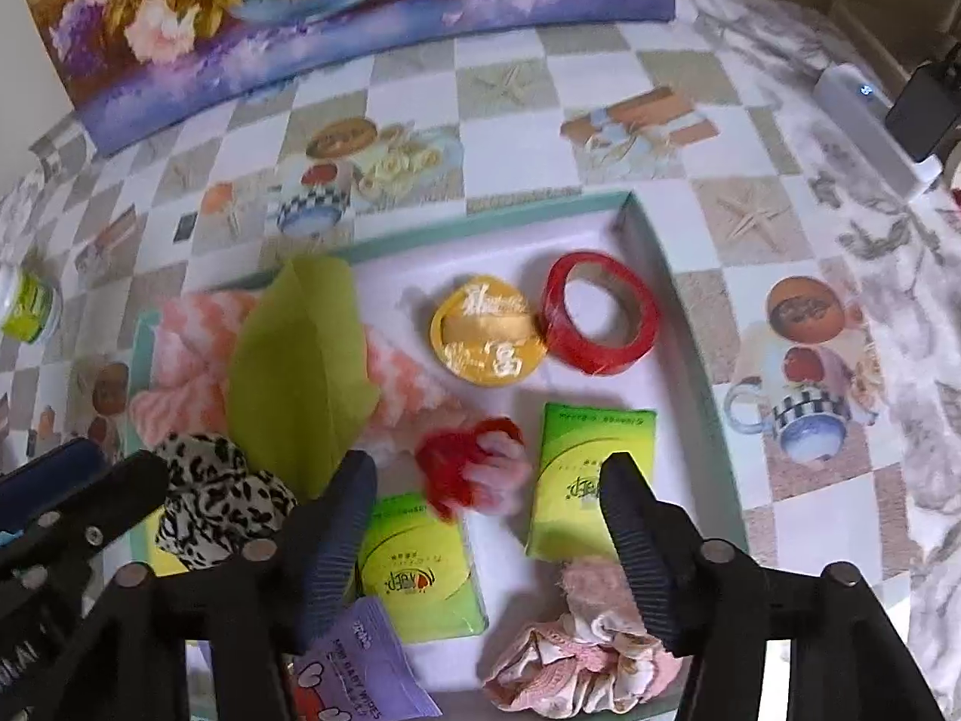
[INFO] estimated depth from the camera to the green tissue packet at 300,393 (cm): 16.3
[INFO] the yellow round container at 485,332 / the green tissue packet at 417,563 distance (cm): 10.1
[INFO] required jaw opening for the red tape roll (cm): 5.4
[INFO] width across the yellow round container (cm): 4.7
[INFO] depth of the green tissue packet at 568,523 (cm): 16.5
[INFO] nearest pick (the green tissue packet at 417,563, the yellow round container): green tissue packet
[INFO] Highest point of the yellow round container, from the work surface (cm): 2.7
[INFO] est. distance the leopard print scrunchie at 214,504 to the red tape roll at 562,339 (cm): 15.0
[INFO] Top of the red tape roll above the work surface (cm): 2.9
